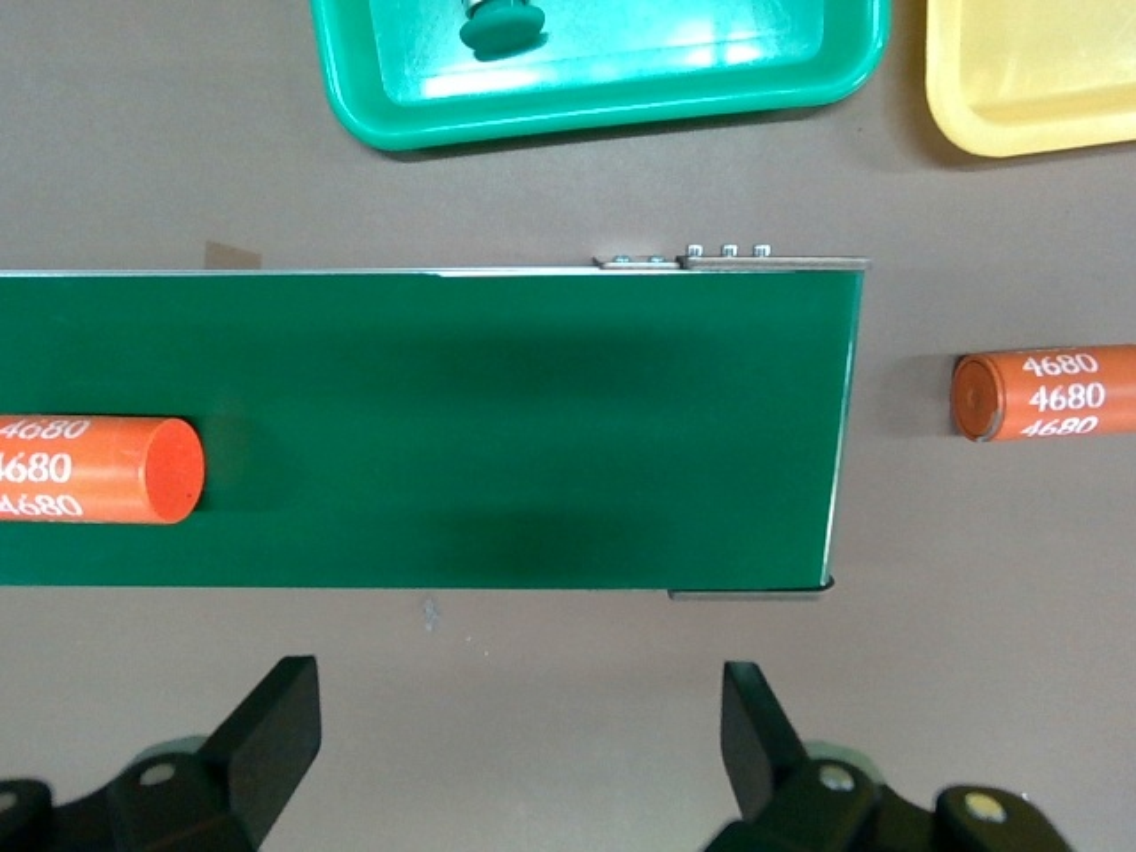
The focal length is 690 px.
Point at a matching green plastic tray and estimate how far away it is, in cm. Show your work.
Position in the image: (632, 61)
Opposite edges: (323, 75), (868, 75)
Apparent size = 868 − 323 = 545 px
Real size ≈ 24.5 cm
Depth = focal length × real size / apparent size = 690 × 24.5 / 545 = 31.0 cm
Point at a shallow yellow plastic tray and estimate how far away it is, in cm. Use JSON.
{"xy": [1026, 75], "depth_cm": 32.2}
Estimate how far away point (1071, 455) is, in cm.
38.1
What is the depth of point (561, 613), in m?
0.415
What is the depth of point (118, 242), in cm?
35.5
